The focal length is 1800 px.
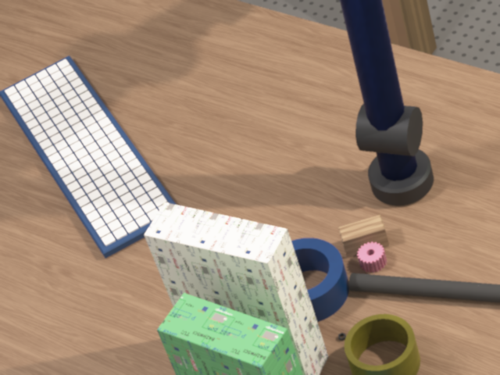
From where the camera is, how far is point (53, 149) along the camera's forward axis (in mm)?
2774

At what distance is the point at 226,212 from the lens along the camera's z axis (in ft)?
8.608

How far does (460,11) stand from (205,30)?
1.427 metres

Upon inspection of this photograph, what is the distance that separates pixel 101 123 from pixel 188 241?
1.961 ft

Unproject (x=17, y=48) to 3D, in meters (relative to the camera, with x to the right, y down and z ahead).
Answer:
(-0.386, -0.231, 2.988)

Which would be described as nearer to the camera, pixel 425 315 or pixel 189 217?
pixel 189 217

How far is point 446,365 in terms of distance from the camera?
2347 mm

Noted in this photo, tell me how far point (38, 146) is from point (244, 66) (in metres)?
0.346

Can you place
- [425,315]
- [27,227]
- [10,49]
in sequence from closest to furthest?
[425,315] < [27,227] < [10,49]

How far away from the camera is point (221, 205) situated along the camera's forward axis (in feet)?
8.644

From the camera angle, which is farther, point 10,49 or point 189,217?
point 10,49

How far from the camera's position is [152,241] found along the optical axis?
2.265m

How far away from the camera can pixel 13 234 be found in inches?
105.99

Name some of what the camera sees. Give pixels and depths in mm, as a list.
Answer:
- keyboard (87,155): 2751 mm

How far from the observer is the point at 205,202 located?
2.646 metres

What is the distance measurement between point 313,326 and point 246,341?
0.190m

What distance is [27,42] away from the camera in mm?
2991

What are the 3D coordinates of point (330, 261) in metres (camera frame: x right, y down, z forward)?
(0.110, 0.100, 2.449)
